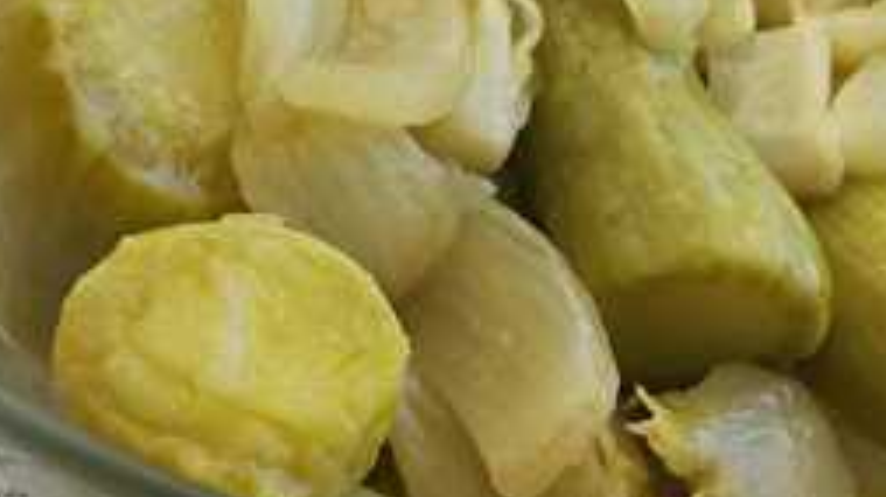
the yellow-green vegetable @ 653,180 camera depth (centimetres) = 46.1
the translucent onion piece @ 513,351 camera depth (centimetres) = 44.9
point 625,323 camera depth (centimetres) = 45.8
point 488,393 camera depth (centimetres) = 44.9
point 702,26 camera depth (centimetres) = 50.7
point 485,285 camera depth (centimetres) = 45.9
